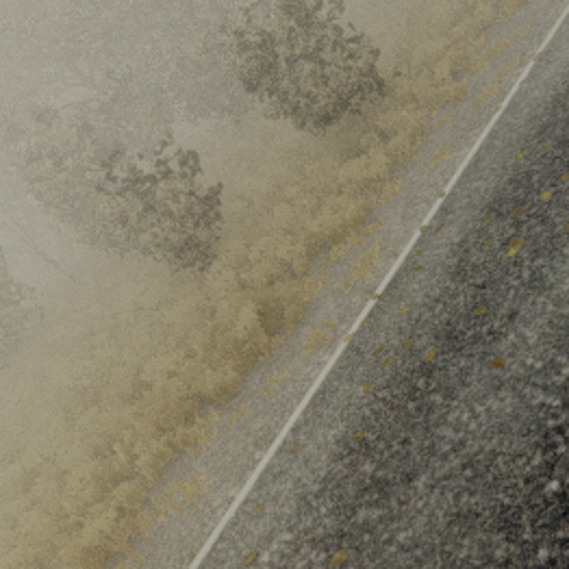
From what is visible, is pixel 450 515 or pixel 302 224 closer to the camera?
pixel 450 515

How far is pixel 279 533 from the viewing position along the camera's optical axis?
19.9 feet

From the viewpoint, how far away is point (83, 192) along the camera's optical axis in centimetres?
1944

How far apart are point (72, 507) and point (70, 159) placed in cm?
1164

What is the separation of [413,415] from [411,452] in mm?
444

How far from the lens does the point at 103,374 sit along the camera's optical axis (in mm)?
13322

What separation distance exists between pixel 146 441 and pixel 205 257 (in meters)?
5.30

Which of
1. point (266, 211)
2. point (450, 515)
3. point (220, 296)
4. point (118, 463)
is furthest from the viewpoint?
point (266, 211)

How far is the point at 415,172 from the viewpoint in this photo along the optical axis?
1111cm

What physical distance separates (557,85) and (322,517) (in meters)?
6.61

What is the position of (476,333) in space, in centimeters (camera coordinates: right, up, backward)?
(170, -46, -639)

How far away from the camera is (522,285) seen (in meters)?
6.48

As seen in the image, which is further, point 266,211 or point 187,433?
point 266,211

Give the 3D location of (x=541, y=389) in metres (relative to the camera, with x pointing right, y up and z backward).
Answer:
(1.88, -0.80, -5.29)

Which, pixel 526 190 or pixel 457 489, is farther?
pixel 526 190

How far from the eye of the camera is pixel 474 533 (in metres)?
4.65

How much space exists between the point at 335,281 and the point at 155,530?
4231 millimetres

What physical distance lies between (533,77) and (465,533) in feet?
25.0

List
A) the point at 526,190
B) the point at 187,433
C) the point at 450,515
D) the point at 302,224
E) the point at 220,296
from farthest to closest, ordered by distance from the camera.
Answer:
1. the point at 220,296
2. the point at 302,224
3. the point at 187,433
4. the point at 526,190
5. the point at 450,515

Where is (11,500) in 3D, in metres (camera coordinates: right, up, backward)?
(-4.71, -3.74, -11.38)

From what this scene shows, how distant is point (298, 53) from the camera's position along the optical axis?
43.3ft

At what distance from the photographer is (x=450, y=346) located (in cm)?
651

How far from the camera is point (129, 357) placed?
13.3m
